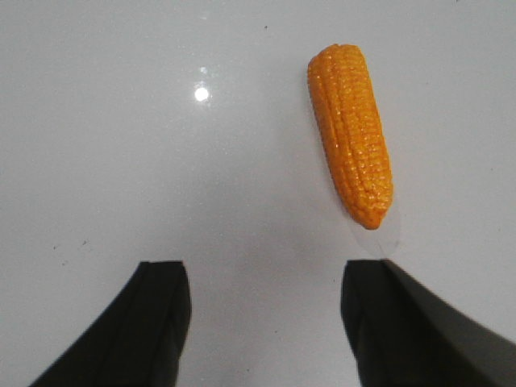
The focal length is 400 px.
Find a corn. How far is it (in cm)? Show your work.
Position in the image: (339, 82)
Edge pixels: (330, 46), (375, 228)
Size in the image = sqrt((375 - 330)^2 + (228 - 46)^2) = 187 px
True size ≈ 13.5 cm
Distance from the camera = focal length * true size / size in the image = 400 * 13.5 / 187 = 28.9 cm
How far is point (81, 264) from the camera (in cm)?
29.8
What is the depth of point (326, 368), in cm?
26.4
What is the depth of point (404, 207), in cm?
29.2
